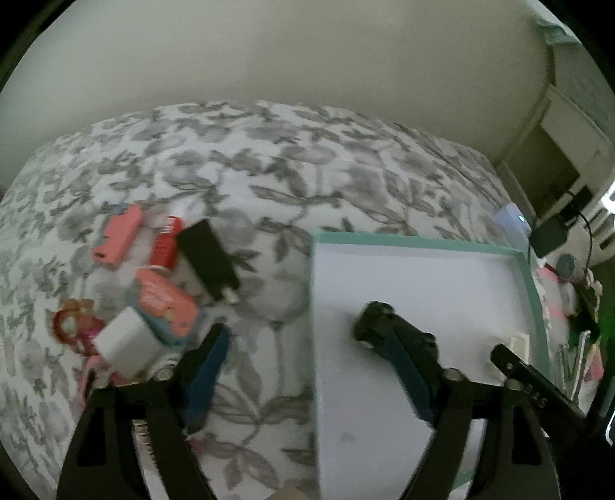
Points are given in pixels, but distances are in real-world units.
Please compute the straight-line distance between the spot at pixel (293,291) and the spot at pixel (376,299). 71 mm
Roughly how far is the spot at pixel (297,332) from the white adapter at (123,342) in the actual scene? 129 mm
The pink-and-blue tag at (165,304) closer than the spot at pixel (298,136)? yes
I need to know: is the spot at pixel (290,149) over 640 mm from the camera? no
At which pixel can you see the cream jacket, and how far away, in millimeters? I don't see any cream jacket in this image.
